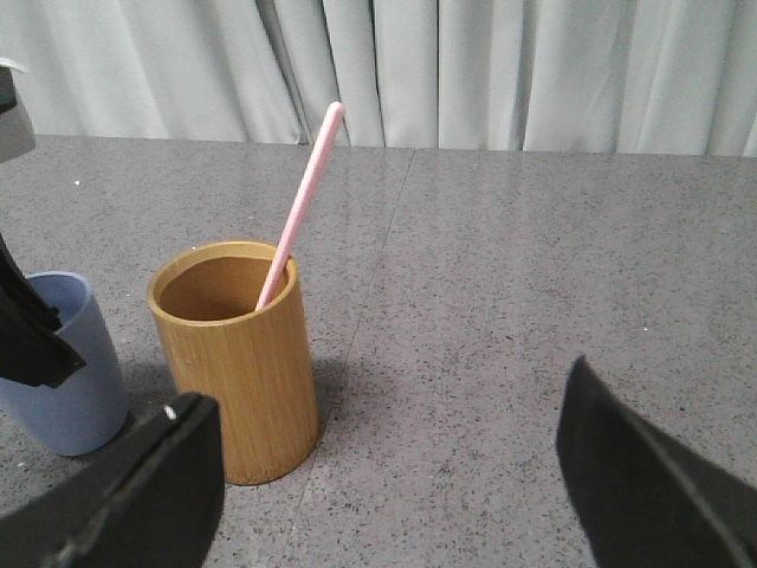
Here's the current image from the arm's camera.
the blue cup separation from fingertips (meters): 0.315
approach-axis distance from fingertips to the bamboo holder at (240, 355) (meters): 0.171
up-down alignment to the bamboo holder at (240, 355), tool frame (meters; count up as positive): -0.078
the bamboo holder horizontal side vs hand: left
